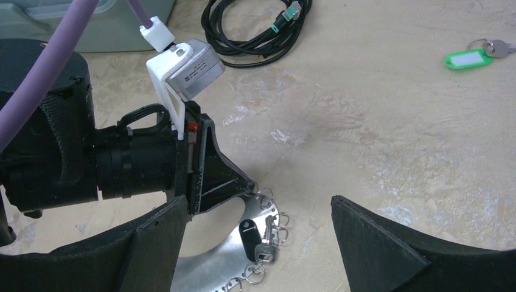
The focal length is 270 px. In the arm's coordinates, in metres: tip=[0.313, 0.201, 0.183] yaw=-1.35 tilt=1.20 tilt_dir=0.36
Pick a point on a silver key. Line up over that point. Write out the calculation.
Silver key: at (266, 250)
Where the gripper would land: (309, 222)
Offset right in the image ≈ -0.050 m
Offset up in the image ≈ -0.030 m
Image right, in the arm's axes = (cos(yaw), sin(yaw)) = (cos(-1.35), sin(-1.35)) = (0.219, -0.976)
Image up, in the arm's axes = (-sin(yaw), cos(yaw)) = (0.976, 0.219)
Move = offset right × image right + offset up × image up = -0.050 × (0.219, -0.976) + (-0.030) × (0.976, 0.219) = (-0.040, 0.042) m
Target = tip + move = (0.313, 0.201) + (-0.040, 0.042) = (0.273, 0.243) m
Distance to move = √((-0.040)² + 0.042²) = 0.058 m
Lined up before moving (within 0.02 m)? 0.058 ≥ 0.02, so no
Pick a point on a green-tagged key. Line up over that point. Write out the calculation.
Green-tagged key: at (468, 59)
Where the gripper would land: (309, 222)
Offset right in the image ≈ 0.189 m
Offset up in the image ≈ 0.168 m
Image right, in the arm's axes = (cos(yaw), sin(yaw)) = (cos(-1.35), sin(-1.35)) = (0.219, -0.976)
Image up, in the arm's axes = (-sin(yaw), cos(yaw)) = (0.976, 0.219)
Move = offset right × image right + offset up × image up = 0.189 × (0.219, -0.976) + 0.168 × (0.976, 0.219) = (0.205, -0.148) m
Target = tip + move = (0.313, 0.201) + (0.205, -0.148) = (0.518, 0.053) m
Distance to move = √(0.205² + (-0.148)²) = 0.253 m
Lined up before moving (within 0.02 m)? 0.253 ≥ 0.02, so no
